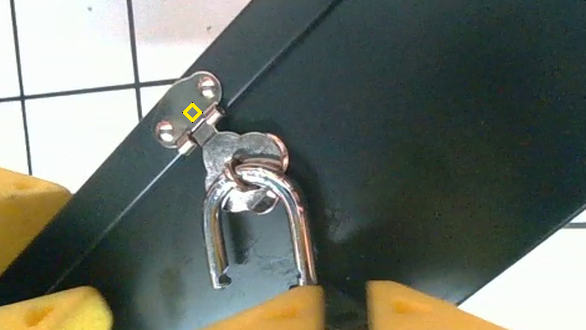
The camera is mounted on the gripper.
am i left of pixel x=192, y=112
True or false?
false
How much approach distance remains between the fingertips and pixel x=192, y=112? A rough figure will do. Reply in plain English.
Approximately 4 cm.
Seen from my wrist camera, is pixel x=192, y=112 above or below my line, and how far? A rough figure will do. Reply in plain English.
It's 2 cm up.
